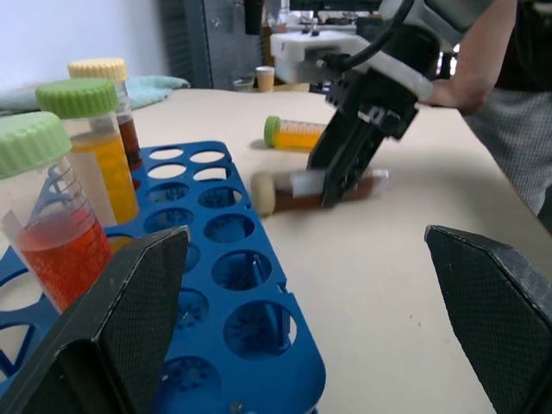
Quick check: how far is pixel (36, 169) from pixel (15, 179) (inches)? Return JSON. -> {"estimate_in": 0.3}
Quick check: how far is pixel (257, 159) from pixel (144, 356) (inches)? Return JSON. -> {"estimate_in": 12.5}
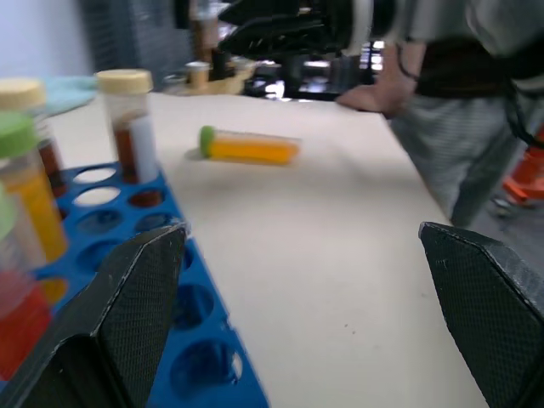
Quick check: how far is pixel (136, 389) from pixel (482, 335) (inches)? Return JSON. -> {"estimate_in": 2.9}
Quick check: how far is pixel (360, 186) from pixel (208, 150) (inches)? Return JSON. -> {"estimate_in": 7.1}
